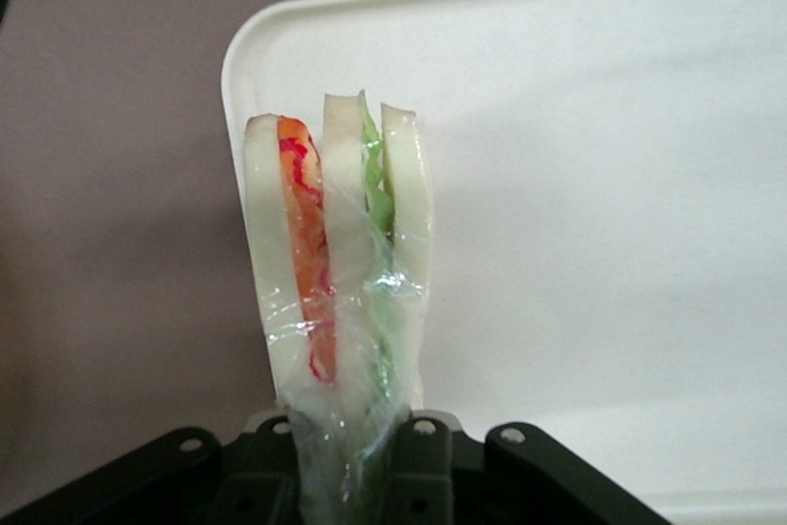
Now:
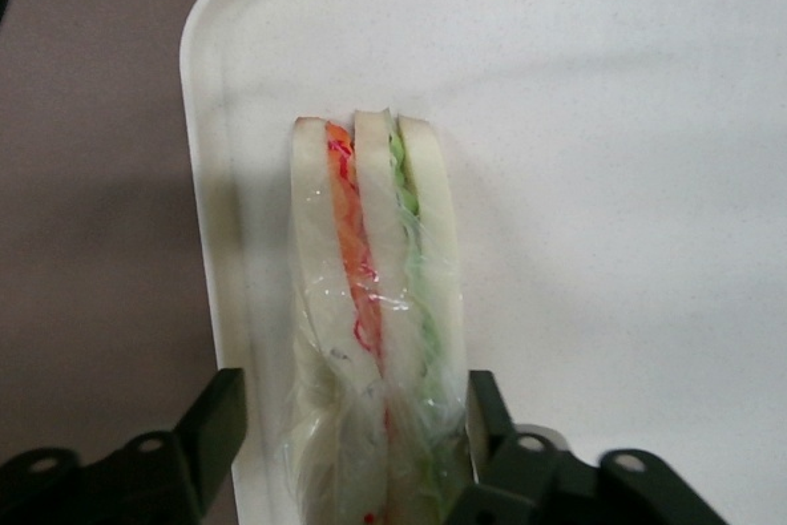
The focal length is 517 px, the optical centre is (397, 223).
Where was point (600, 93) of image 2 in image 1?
[574, 87]
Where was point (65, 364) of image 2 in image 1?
[141, 351]
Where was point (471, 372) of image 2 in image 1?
on the gripper
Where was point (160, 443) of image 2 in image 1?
on the gripper
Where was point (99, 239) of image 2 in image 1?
[162, 243]
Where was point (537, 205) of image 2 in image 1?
[529, 187]
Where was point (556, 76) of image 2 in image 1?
[535, 75]
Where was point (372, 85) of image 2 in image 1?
[380, 96]
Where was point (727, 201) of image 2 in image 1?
[697, 171]
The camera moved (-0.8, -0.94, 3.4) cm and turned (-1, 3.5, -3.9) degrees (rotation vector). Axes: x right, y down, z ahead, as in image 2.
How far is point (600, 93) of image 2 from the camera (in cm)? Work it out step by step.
In image 1: (574, 87)
Lens distortion: small
With the camera's turn undone = (574, 87) rotated by (1, -3.5, 3.9) degrees = (549, 91)
Disparity in x = 549 - 600 = -51 px
Pixels from centre = 549 - 397 = 152 px
Depth = (focal length * move right - pixels from centre * move ahead) / disparity = (517 * (-0.8) - 152 * 3.4) / (-51) = (-413.6 - 516.8) / (-51) = -930.4 / (-51) = 18.2 cm
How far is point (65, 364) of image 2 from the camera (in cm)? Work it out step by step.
In image 1: (141, 351)
Lens distortion: small
With the camera's turn undone = (141, 351) rotated by (1, -3.5, 3.9) degrees = (93, 326)
Disparity in y = 326 - 364 = -38 px
Pixels from centre = 326 - 223 = 103 px
Depth = (focal length * move down - pixels from centre * move ahead) / disparity = (517 * (-0.94) - 103 * 3.4) / (-38) = (-485.98 - 350.2) / (-38) = -836.18 / (-38) = 22.0 cm
